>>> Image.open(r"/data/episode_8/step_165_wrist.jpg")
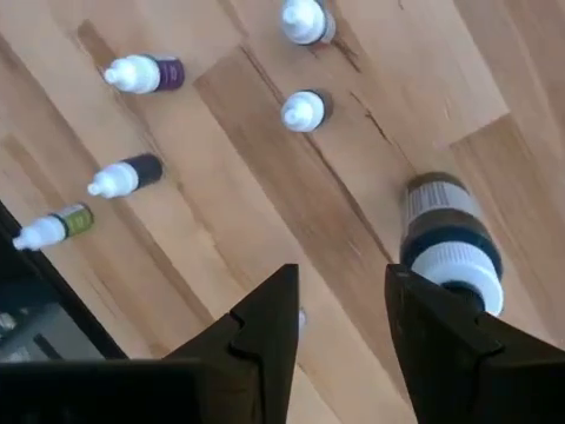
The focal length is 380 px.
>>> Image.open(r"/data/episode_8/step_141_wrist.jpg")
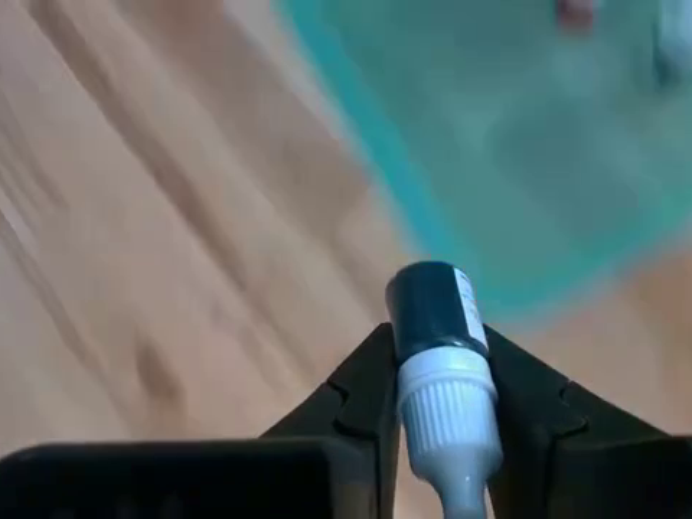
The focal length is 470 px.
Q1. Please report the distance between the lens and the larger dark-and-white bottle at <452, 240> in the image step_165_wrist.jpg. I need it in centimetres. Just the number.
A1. 12.2

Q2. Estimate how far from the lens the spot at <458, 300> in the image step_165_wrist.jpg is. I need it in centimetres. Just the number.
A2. 7.7

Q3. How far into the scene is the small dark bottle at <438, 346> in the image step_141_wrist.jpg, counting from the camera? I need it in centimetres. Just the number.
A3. 8.0

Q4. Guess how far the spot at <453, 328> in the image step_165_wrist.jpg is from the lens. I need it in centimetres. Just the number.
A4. 6.5

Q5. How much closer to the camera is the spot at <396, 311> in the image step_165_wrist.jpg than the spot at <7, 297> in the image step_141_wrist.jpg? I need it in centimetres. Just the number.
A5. 19.4

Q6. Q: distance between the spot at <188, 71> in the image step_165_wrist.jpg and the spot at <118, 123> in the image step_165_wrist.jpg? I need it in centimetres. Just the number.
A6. 5.9

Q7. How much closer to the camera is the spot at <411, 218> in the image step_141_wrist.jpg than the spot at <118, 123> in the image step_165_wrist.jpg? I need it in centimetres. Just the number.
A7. 3.3

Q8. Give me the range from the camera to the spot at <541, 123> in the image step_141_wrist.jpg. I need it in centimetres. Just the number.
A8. 18.8

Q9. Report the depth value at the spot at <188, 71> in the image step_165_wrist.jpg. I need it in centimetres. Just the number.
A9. 21.5

